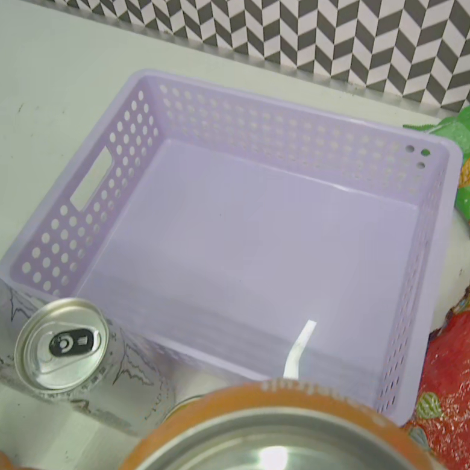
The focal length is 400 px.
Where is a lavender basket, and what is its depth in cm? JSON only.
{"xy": [234, 216], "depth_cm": 44.1}
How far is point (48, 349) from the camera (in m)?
0.236
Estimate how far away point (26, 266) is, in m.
0.356
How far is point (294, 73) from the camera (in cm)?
54.3
